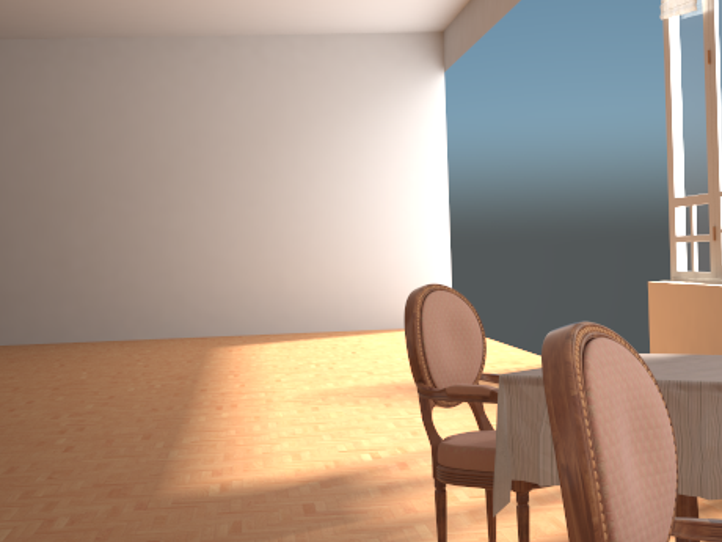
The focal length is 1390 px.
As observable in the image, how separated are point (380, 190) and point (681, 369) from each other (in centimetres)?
1497

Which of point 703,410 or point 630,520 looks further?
point 703,410

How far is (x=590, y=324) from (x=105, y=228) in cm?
1694

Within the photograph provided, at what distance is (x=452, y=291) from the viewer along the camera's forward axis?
15.5 feet

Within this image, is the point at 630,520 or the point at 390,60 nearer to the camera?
the point at 630,520

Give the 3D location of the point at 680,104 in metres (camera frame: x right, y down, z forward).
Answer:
(1.94, -1.01, 8.41)

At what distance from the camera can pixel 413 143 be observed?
18861 millimetres

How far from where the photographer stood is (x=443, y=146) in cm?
1889

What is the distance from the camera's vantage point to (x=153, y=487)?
642 cm

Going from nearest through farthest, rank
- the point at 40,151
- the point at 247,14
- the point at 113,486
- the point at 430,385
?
1. the point at 430,385
2. the point at 113,486
3. the point at 247,14
4. the point at 40,151

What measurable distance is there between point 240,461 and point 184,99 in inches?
474

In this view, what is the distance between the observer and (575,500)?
1.82 meters

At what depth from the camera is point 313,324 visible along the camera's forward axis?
1877 centimetres

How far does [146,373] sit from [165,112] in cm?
637

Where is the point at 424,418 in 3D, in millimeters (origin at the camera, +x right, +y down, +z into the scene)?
(207, 480, 4517)

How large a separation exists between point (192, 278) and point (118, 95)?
2.61 m

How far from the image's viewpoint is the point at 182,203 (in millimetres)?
18610

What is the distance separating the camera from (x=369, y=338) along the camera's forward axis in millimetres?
16980

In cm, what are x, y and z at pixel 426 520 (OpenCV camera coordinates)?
(25, 97, 537)

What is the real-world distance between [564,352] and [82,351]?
49.9 feet

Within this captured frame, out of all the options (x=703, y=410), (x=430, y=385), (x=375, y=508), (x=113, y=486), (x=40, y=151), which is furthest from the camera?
(x=40, y=151)

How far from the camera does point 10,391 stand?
38.1ft
